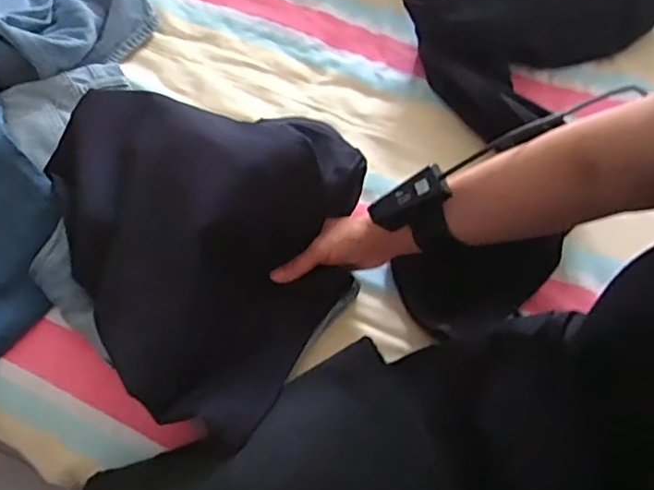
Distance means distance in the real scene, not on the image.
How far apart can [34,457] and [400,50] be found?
2.238ft

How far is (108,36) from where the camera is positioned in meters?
0.770

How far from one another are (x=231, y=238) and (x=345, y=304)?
0.474 ft

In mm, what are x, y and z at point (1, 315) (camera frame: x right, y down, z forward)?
(-321, 69, 555)

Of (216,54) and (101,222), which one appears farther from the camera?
(216,54)

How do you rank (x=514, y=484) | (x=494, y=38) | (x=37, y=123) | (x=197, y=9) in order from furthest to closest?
1. (x=197, y=9)
2. (x=494, y=38)
3. (x=37, y=123)
4. (x=514, y=484)

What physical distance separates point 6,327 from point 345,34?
23.38 inches

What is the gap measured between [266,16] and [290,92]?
150 mm

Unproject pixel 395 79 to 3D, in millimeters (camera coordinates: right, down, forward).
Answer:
(95, -231, 803)

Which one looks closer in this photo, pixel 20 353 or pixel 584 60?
pixel 20 353

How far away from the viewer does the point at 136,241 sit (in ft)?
1.772

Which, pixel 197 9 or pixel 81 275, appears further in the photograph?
pixel 197 9

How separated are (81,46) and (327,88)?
0.325m

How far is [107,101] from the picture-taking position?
0.630m

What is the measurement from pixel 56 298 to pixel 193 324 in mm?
147

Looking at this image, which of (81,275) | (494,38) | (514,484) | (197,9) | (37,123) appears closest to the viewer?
(514,484)

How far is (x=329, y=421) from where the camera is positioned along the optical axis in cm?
48.3

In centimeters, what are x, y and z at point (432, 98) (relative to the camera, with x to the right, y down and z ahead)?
(14.1, -19.8, 77.9)

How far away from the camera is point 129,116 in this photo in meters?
0.600

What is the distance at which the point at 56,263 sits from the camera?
1.798ft

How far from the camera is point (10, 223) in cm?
56.9

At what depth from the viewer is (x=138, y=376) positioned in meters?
0.473

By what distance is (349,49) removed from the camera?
2.714 feet
